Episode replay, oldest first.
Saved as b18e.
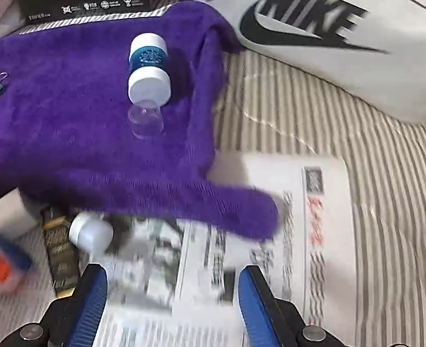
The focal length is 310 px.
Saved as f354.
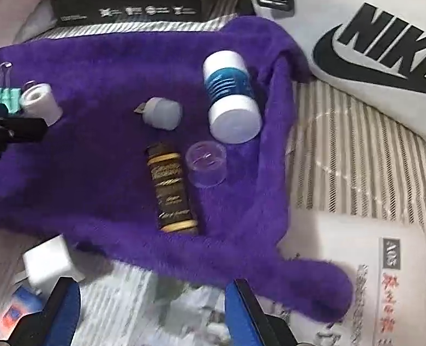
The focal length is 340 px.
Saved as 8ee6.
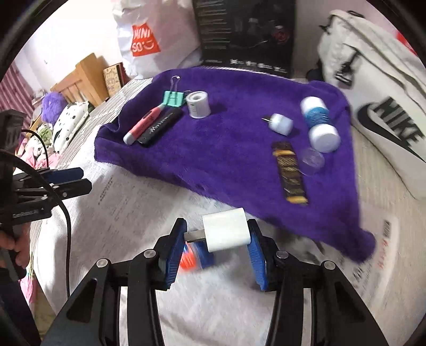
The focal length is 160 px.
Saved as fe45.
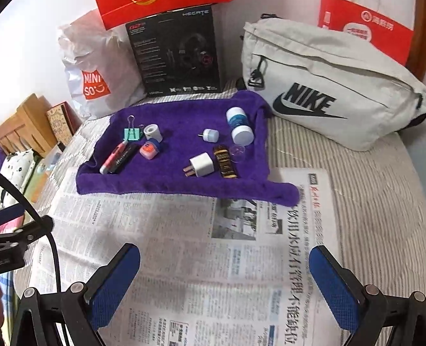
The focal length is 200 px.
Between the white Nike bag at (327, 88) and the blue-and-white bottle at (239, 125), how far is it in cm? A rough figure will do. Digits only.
17
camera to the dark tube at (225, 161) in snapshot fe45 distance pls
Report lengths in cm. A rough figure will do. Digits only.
32
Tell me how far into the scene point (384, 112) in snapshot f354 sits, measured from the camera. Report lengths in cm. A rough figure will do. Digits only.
26
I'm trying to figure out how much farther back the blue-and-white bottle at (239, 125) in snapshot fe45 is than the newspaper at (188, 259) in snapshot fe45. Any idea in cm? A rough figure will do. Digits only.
9
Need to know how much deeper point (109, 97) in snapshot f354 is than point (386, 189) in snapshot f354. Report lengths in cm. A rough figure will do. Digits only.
7
